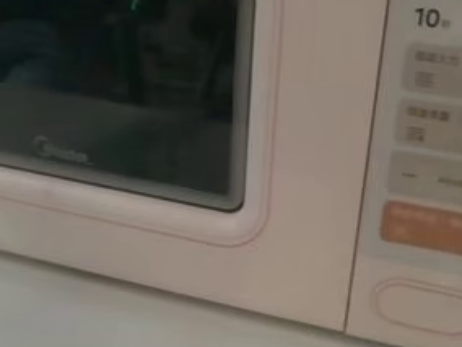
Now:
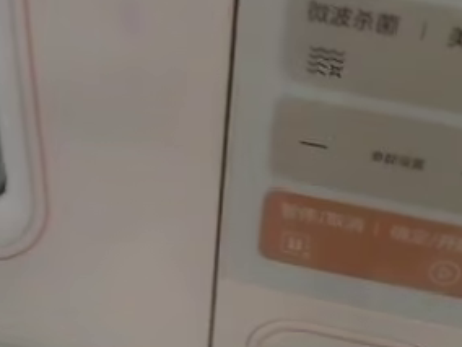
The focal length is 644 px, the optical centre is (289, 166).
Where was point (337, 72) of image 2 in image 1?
[421, 138]
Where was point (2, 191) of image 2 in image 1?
[240, 208]
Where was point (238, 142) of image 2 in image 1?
[372, 174]
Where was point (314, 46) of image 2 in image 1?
[410, 126]
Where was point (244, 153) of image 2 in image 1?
[375, 180]
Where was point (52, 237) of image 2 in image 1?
[266, 232]
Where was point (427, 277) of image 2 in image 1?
out of view
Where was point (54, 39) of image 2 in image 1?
[285, 125]
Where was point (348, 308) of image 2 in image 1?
[428, 270]
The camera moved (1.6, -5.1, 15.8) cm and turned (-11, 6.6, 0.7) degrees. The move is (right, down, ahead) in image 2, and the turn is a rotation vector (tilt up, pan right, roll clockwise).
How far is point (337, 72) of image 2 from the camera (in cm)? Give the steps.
In image 1: (421, 138)
Lens distortion: small
With the camera's turn undone = (421, 138) rotated by (11, -6.6, -0.7) degrees = (346, 12)
Parallax in y = 12 - 72 = -60 px
Pixels from centre = 12 - 166 = -154 px
Depth = (focal length * move down - pixels from centre * move ahead) / parallax = (644 * (-5.1) - (-154) * 15.8) / (-60) = (-3284.4 - (-2433.2)) / (-60) = -851.2 / (-60) = 14.2 cm
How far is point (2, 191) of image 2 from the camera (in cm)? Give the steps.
In image 1: (240, 208)
Lens distortion: small
With the camera's turn undone = (240, 208) rotated by (11, -6.6, -0.7) degrees = (163, 84)
Parallax in x = 163 - 2 = 161 px
Pixels from centre = 163 - 289 = -126 px
Depth = (focal length * move right - pixels from centre * move ahead) / parallax = (644 * 1.6 - (-126) * 15.8) / 161 = (1030.4 - (-1990.8)) / 161 = 3021.2 / 161 = 18.8 cm
